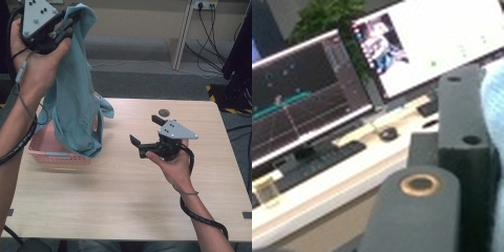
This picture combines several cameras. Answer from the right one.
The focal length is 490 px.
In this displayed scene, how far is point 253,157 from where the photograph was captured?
192.1 centimetres

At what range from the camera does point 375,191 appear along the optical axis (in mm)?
1615

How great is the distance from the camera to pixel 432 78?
2046 mm

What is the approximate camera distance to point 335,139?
2.11 meters

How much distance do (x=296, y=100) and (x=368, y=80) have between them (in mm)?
305

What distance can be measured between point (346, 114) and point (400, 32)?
39.6 centimetres

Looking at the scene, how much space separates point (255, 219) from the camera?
1.59 m

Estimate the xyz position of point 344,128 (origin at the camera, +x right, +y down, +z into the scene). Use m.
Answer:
(-0.136, 0.005, 2.146)

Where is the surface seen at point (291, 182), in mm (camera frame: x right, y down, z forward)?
(-285, 188, 1778)

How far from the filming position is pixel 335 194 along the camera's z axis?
61.74 inches

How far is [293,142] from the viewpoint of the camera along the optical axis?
1.97 metres

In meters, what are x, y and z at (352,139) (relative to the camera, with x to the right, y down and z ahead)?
(-0.092, 0.050, 2.017)

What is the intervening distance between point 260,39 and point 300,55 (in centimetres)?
318.8

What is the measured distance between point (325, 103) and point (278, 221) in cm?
59.6

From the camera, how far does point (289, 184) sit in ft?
5.74

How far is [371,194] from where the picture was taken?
5.294 feet
